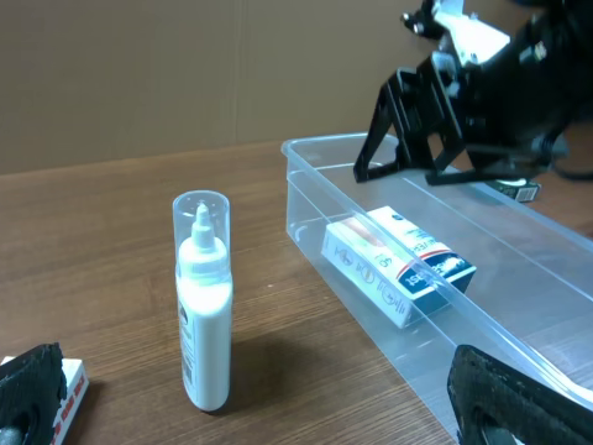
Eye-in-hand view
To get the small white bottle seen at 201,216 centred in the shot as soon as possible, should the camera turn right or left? left
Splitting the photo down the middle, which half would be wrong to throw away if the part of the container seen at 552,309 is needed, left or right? right
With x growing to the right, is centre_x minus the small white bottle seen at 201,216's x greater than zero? yes
